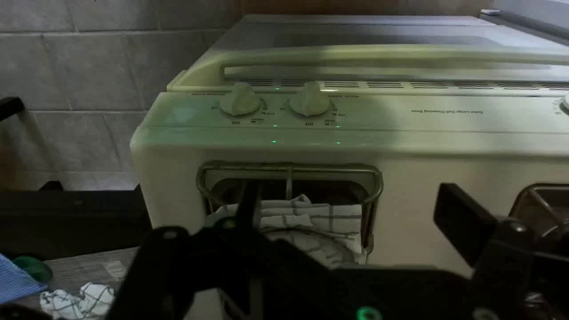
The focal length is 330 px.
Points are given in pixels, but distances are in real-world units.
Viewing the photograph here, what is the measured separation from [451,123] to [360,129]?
111mm

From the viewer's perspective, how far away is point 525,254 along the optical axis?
0.10m

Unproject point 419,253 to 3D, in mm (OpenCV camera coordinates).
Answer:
(180, 125, 444)

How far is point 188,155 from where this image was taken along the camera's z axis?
37.8 centimetres

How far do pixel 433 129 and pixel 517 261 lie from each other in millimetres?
318

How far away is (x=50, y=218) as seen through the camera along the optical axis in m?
0.82

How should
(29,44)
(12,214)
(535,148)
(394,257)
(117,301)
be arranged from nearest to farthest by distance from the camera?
(117,301), (535,148), (394,257), (12,214), (29,44)

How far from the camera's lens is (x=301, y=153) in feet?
1.21

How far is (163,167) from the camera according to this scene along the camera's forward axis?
388 millimetres

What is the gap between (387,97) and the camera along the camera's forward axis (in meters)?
0.45

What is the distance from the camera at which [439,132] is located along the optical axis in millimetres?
378

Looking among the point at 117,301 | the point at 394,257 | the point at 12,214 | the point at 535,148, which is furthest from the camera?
the point at 12,214

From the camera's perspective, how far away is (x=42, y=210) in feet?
2.70

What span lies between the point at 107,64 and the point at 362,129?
1119 millimetres

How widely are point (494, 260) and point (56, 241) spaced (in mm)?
1041

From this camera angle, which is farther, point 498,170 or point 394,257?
point 394,257

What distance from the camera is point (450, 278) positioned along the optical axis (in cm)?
9.3

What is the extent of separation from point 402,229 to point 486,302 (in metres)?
0.37

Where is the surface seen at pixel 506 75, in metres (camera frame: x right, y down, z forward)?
(0.315, -0.123, 0.470)

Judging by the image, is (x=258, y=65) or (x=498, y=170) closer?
(x=498, y=170)

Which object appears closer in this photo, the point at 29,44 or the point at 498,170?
the point at 498,170

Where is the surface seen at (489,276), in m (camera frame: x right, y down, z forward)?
(0.053, 0.030, 0.085)

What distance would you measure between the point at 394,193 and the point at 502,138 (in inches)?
5.24
